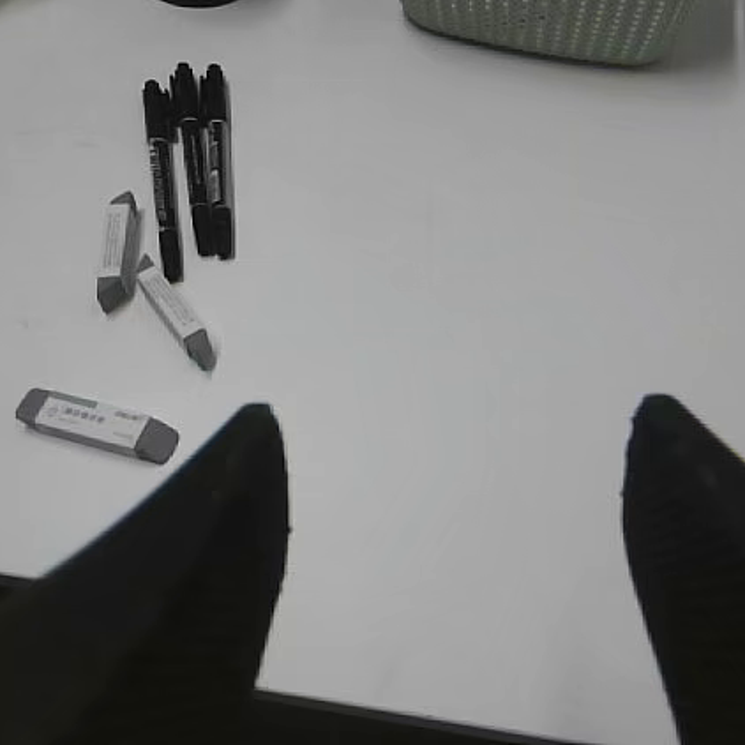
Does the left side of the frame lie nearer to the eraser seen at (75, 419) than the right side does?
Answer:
yes
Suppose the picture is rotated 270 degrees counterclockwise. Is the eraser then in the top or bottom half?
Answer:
top
